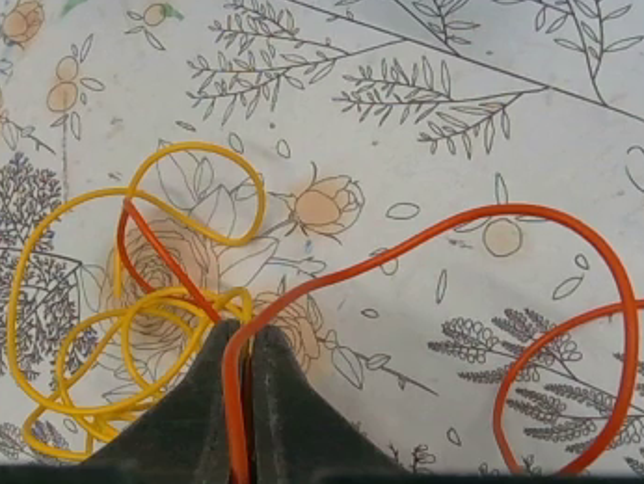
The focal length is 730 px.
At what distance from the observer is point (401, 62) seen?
0.199 metres

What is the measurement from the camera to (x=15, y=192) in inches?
9.38

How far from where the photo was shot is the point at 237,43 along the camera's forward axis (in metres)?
0.219

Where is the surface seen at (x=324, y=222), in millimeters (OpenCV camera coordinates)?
(0, -5, 197)

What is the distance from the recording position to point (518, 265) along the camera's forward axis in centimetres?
17.7

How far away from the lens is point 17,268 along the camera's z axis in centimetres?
22.9

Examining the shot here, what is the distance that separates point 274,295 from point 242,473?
11.9 cm

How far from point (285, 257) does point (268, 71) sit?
0.183 ft

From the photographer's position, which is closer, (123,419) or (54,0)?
(123,419)

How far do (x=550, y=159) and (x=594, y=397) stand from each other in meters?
0.056

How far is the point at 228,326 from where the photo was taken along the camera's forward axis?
5.67 inches

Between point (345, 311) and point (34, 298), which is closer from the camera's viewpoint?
point (345, 311)

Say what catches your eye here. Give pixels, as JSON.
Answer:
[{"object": "orange-red cable", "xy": [568, 218]}, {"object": "yellow cable", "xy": [97, 337]}]

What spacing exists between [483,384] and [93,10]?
17.4 centimetres

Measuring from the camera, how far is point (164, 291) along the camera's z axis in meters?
0.207

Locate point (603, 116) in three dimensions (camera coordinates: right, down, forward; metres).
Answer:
(0.066, -0.029, 0.178)

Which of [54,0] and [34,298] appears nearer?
[34,298]

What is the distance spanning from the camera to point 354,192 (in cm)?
19.6
